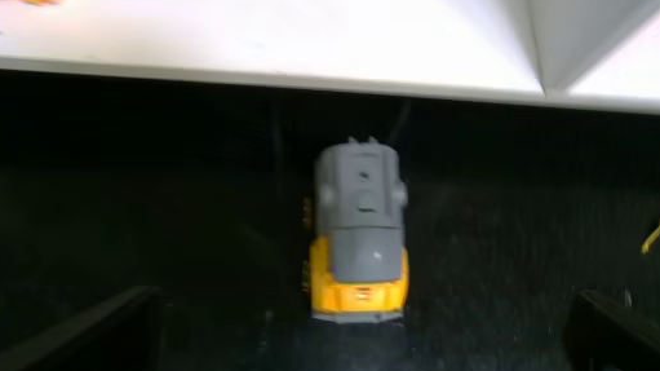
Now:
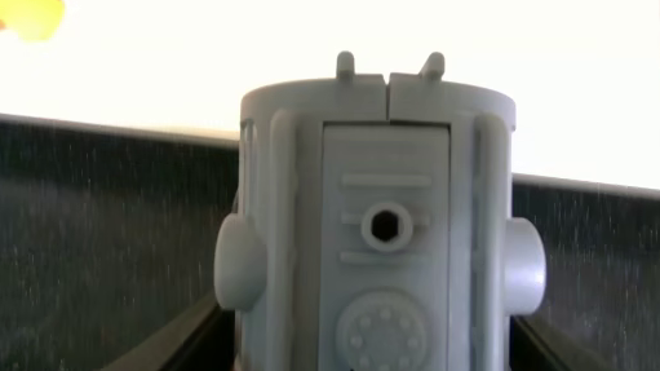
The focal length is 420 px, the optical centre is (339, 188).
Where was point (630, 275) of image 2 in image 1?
[513, 172]
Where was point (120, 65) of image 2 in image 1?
[125, 11]
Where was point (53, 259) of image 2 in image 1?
[37, 205]
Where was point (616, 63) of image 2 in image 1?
[494, 11]
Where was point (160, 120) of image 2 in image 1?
[171, 54]
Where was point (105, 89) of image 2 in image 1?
[115, 31]
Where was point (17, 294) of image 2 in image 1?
[3, 240]
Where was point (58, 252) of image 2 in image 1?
[41, 199]
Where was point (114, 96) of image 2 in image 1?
[124, 36]
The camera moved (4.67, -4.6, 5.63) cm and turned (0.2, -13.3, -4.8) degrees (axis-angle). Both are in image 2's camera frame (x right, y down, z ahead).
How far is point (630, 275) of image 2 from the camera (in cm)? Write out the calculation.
Match in image 1: (513, 172)
Lens distortion: small
With the camera's turn undone = (513, 172) rotated by (-0.2, 13.3, 4.8) degrees = (643, 192)
Shift in y = 192 - 275 = -83 px
Pixels from centre = 192 - 188 = 4 px
Depth = (focal length * move down - pixels from centre * move ahead) / shift = (420 * (-4.6) - 4 * 5.63) / (-83) = (-1932 - 22.52) / (-83) = -1954.52 / (-83) = 23.5 cm
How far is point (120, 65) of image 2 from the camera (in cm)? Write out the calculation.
Match in image 1: (125, 11)
Lens distortion: small
With the camera's turn undone = (125, 11) rotated by (-0.2, 13.3, 4.8) degrees = (250, 15)
Shift in x = 250 - 120 = 130 px
Pixels from centre = 250 - 339 = -89 px
Depth = (focal length * move right - pixels from centre * move ahead) / shift = (420 * 4.67 - (-89) * 5.63) / 130 = (1961.4 - (-501.07)) / 130 = 2462.47 / 130 = 18.9 cm
